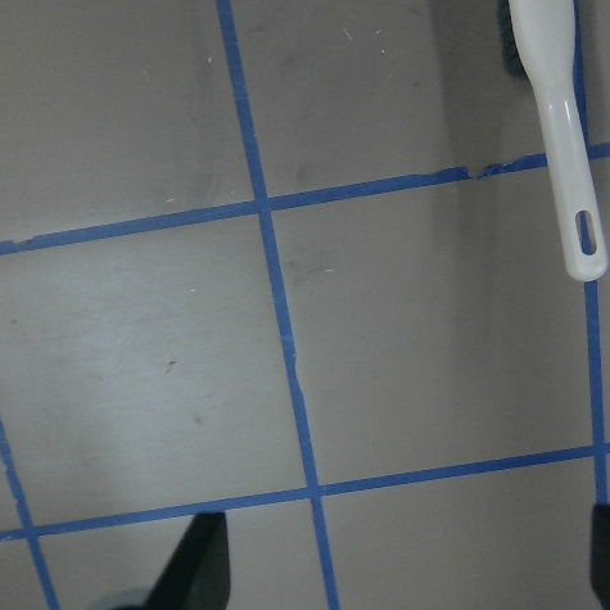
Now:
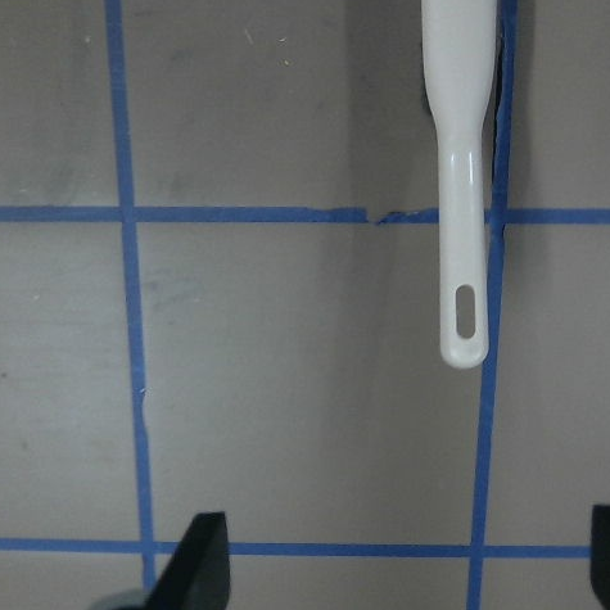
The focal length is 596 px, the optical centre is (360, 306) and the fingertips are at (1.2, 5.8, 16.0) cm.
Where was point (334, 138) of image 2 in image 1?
[432, 109]
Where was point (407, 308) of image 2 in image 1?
[514, 246]
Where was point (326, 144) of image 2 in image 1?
[426, 116]
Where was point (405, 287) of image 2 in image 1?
[510, 227]
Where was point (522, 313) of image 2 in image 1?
out of view
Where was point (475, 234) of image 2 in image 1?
[582, 167]
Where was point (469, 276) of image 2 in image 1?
[584, 203]
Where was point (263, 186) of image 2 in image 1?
[376, 162]
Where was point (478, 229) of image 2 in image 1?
[584, 162]
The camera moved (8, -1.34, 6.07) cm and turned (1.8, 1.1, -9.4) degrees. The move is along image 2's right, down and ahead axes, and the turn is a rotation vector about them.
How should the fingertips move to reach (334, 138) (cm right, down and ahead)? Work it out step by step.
Same point in image 1: (432, 109)
Lens distortion: small
With the camera's turn undone = (432, 109) rotated by (-1.8, -1.1, 9.4) degrees = (449, 143)
Parallax in x = 449 − 334 = 115 px
Pixels from centre = 449 − 360 = 89 px
Depth = (focal length × move right − pixels from centre × move ahead) / parallax = (596 × 8 − 89 × 6.07) / 115 = (4768 − 540.23) / 115 = 4227.77 / 115 = 36.8 cm
Right of the camera = (x − centre x) × depth / focal length = (334 − 360) × 36.8 / 596 = -1.6 cm
Down from the camera = (y − centre y) × depth / focal length = (138 − 306) × 36.8 / 596 = -10.4 cm
Offset = (right, down, depth) − fingertips = (-1.6, -10.4, 36.8) − (1.2, 5.8, 16.0) = (-2.8, -16.2, 20.8) cm
Between the fingers? no
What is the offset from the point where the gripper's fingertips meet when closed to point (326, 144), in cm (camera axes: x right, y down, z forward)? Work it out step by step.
Same point in image 1: (426, 116)
Lens distortion: small
With the camera's turn undone = (426, 116) rotated by (-1.8, -1.1, 9.4) degrees = (442, 149)
Parallax in x = 442 − 326 = 116 px
Pixels from centre = 442 − 360 = 82 px
Depth = (focal length × move right − pixels from centre × move ahead) / parallax = (596 × 8 − 82 × 6.07) / 116 = (4768 − 497.74) / 116 = 4270.26 / 116 = 36.8 cm
Right of the camera = (x − centre x) × depth / focal length = (326 − 360) × 36.8 / 596 = -2.1 cm
Down from the camera = (y − centre y) × depth / focal length = (144 − 306) × 36.8 / 596 = -10.0 cm
Offset = (right, down, depth) − fingertips = (-2.1, -10.0, 36.8) − (1.2, 5.8, 16.0) = (-3.3, -15.8, 20.8) cm
Between the fingers? no
